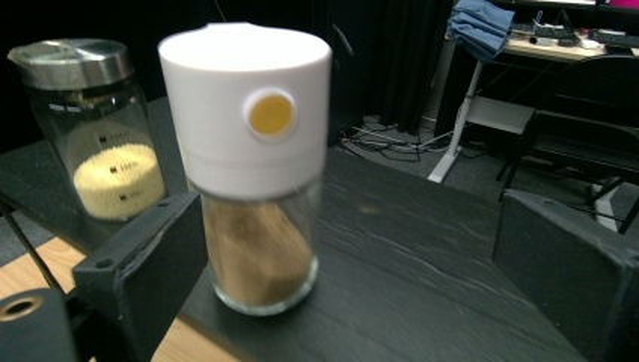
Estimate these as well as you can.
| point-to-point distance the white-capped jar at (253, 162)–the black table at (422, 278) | 13.1 cm |
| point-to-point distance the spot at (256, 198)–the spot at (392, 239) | 12.4 cm |
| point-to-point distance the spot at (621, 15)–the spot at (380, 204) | 185.6 cm |
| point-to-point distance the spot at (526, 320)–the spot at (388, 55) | 215.3 cm |
